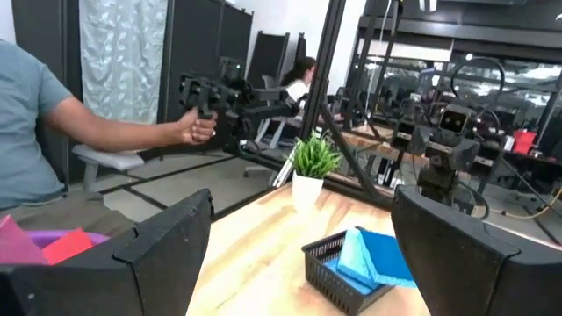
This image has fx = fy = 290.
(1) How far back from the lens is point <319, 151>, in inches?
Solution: 26.1 inches.
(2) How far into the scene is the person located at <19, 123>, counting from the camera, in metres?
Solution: 0.692 metres.
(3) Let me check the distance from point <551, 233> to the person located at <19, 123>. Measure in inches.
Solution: 173.2 inches.
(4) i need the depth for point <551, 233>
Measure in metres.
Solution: 3.074 metres.
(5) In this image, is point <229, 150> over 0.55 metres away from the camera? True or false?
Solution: True.
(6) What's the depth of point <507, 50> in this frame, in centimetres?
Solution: 378.4 centimetres.
